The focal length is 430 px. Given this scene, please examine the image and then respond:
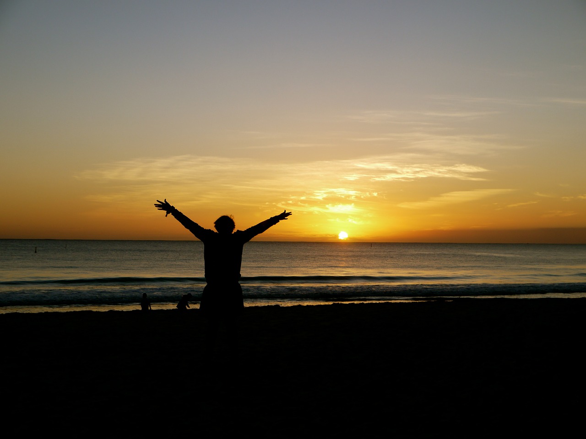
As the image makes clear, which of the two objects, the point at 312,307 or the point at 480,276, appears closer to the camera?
the point at 312,307

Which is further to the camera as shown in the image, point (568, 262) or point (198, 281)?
point (568, 262)

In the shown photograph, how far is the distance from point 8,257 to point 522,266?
8125 cm

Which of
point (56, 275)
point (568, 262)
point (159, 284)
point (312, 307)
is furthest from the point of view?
point (568, 262)

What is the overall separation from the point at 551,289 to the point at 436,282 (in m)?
10.2

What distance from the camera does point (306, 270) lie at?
178 feet

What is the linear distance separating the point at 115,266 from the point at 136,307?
41460 mm

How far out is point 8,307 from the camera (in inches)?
819

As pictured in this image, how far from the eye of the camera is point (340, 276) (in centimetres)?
4453

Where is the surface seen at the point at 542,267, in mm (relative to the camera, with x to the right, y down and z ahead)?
(35963, 6902, 62094)

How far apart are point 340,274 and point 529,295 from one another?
23.4m

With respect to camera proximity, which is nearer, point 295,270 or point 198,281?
point 198,281

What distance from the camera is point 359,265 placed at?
66438mm

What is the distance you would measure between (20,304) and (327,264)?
54315 millimetres

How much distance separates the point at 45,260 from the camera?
6581cm

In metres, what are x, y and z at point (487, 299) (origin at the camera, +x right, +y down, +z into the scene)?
(8.50, 3.49, 18.83)

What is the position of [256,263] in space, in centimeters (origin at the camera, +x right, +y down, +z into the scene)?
(-586, 711, 6931)

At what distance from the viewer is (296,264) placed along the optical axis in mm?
69438

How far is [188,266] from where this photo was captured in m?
62.0

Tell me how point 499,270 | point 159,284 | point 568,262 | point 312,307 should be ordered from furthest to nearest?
1. point 568,262
2. point 499,270
3. point 159,284
4. point 312,307

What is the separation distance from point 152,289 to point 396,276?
85.5ft

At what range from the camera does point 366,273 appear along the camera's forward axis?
1964 inches

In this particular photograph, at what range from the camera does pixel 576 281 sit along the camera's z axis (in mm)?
39219
